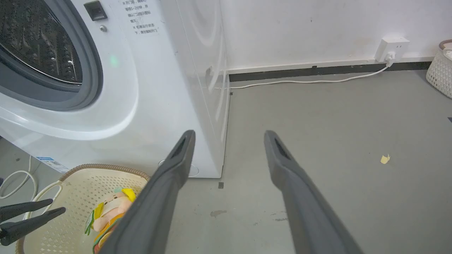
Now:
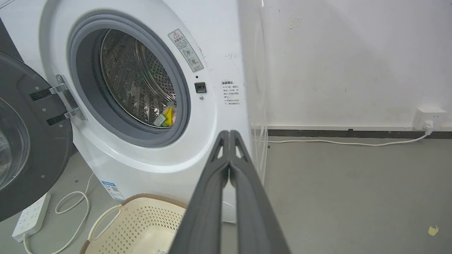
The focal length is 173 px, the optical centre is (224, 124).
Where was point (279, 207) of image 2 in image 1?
[242, 155]
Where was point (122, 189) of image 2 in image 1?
[63, 162]
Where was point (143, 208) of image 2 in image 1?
[91, 179]
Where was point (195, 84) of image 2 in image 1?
[86, 5]
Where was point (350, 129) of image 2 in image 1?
[314, 67]
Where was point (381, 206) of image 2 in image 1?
[339, 141]
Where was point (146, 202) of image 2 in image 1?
[92, 173]
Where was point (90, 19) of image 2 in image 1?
out of view
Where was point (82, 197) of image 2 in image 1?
[27, 176]
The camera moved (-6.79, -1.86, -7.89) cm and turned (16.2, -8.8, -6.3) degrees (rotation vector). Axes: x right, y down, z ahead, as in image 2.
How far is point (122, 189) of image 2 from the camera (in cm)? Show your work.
Match in image 1: (63, 162)
Lens distortion: too large to triangulate
Depth ≈ 65.4 cm
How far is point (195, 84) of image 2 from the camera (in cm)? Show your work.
Match in image 1: (86, 5)
Lens distortion: too large to triangulate
Depth ≈ 35.3 cm
